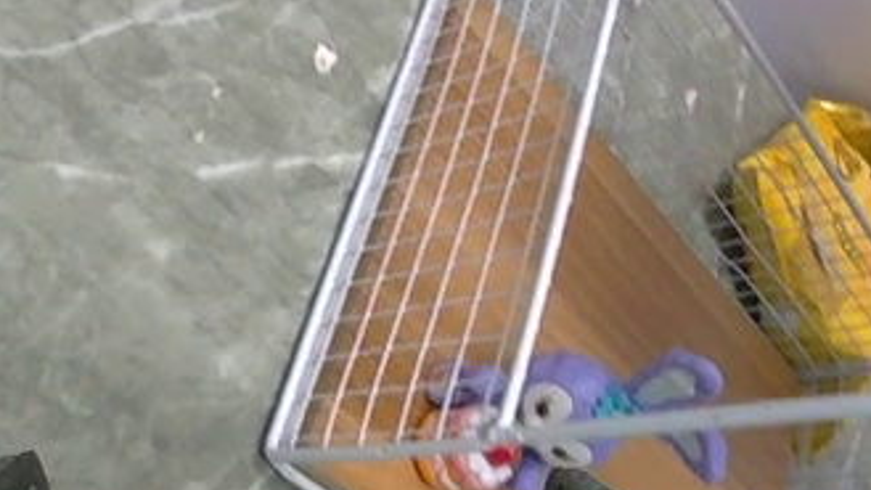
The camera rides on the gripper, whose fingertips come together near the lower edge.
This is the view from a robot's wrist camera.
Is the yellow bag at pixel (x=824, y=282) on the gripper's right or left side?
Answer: right
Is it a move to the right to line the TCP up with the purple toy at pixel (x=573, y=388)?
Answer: yes
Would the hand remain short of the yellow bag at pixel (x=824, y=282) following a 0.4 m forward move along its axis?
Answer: no
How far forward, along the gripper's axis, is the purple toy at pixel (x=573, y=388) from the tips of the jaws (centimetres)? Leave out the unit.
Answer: 10.1
